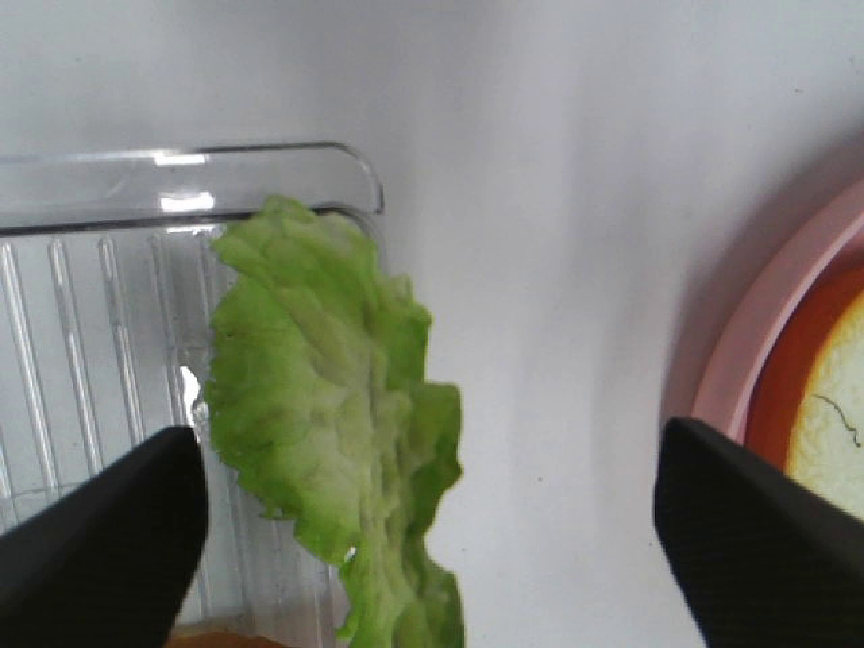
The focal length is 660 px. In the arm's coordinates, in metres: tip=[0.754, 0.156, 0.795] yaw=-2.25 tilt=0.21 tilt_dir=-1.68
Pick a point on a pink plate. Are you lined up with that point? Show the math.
Pink plate: at (826, 246)
Where the gripper would land: (428, 469)
Error right in the image ≈ 0.112 m
Error up in the image ≈ 0.031 m
Image right, in the arm's axes = (cos(yaw), sin(yaw)) = (cos(-2.25), sin(-2.25)) = (-0.628, -0.778)
Image up, in the arm's axes = (-sin(yaw), cos(yaw)) = (0.778, -0.628)
Move = error right × image right + error up × image up = 0.112 × (-0.628, -0.778) + 0.031 × (0.778, -0.628) = (-0.046, -0.107) m
New position = tip + move = (0.754, 0.156) + (-0.046, -0.107) = (0.708, 0.049) m
Length of the move = √((-0.046)² + (-0.107)²) = 0.116 m
Lined up (within 0.02 m)? 0.116 ≥ 0.02, so no
